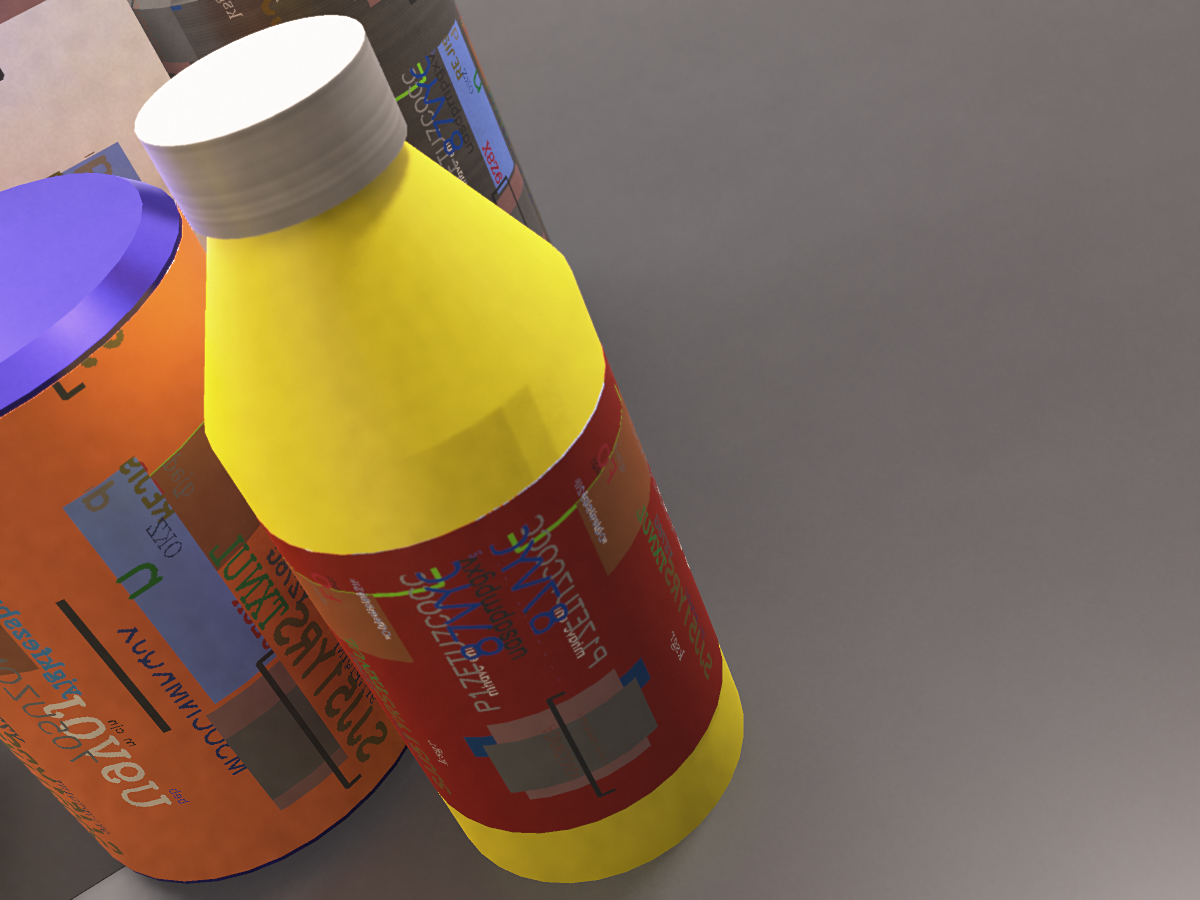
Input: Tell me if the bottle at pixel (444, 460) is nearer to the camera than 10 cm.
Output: Nope
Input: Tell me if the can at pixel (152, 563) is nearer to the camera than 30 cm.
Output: Yep
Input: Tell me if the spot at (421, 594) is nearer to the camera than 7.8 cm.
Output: Nope
